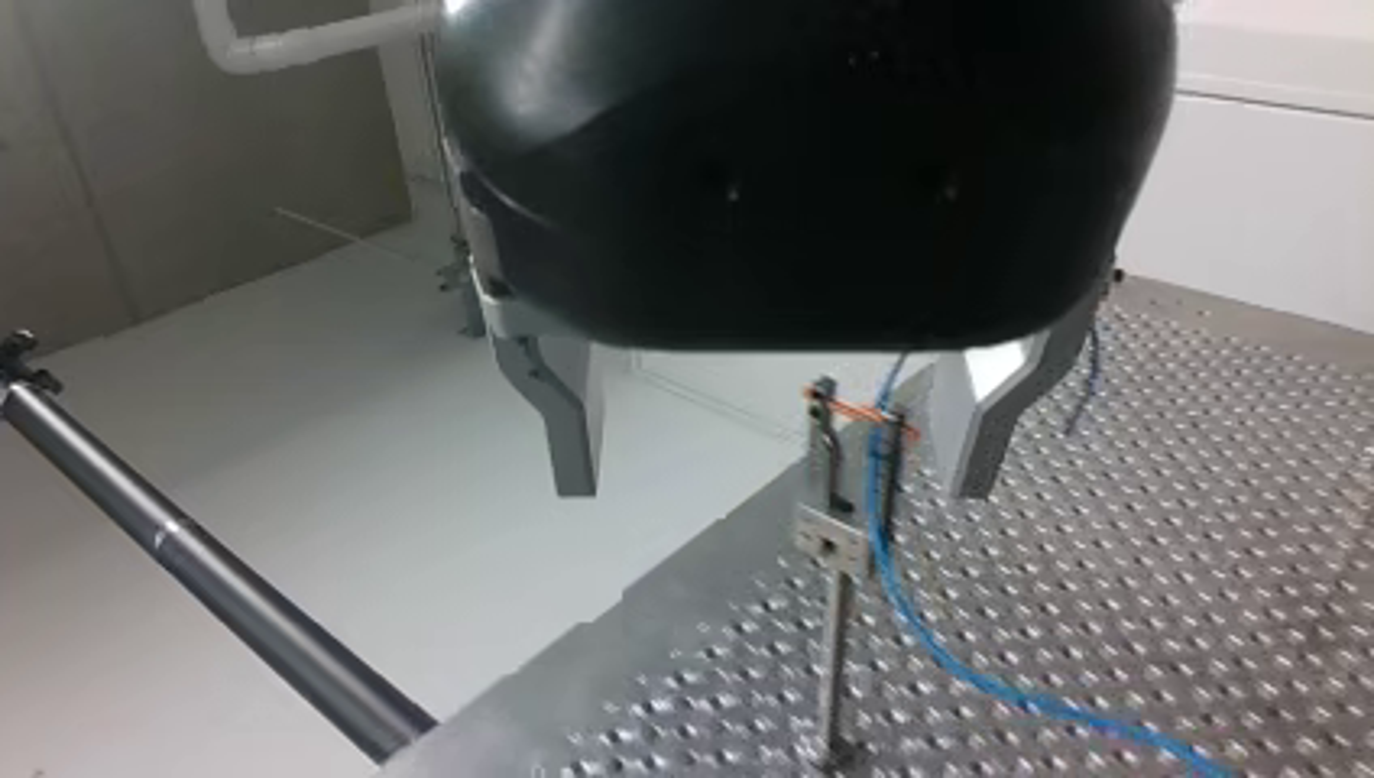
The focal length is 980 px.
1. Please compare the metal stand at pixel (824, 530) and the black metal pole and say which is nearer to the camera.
the metal stand
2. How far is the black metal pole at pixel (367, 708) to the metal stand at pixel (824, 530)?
25.6 cm
